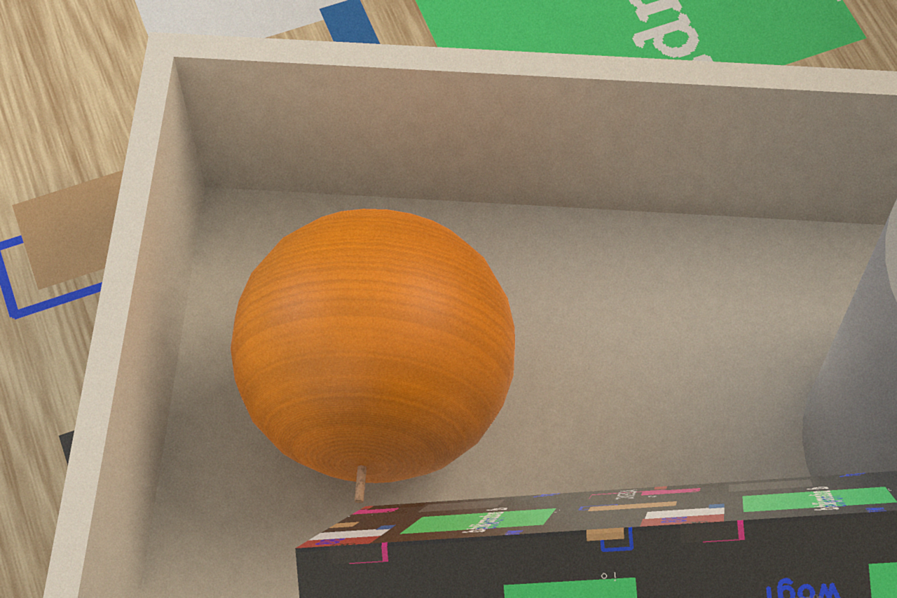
How far is the spot at (648, 107) from where the picture was taken? Tell me briefly. -> 49.8 centimetres.
Which lies at the greater depth: the spot at (886, 442) or the spot at (423, 45)? Answer in a sentence. -> The spot at (423, 45) sits farther back.
What's the 3D distance the spot at (183, 532) to the spot at (886, 442)? Tell me briefly. -> Around 20.5 centimetres.
